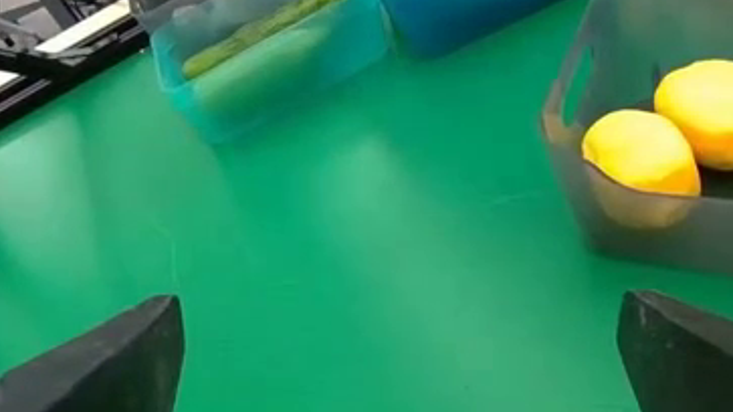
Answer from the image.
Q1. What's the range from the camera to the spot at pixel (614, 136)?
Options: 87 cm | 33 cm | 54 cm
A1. 33 cm

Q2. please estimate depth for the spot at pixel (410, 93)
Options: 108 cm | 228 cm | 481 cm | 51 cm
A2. 51 cm

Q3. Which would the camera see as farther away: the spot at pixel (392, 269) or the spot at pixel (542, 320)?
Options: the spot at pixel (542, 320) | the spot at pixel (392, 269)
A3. the spot at pixel (392, 269)

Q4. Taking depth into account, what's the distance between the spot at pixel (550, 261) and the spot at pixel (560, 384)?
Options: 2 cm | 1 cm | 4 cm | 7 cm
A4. 7 cm

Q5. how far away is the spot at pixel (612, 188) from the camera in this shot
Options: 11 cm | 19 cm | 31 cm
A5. 31 cm

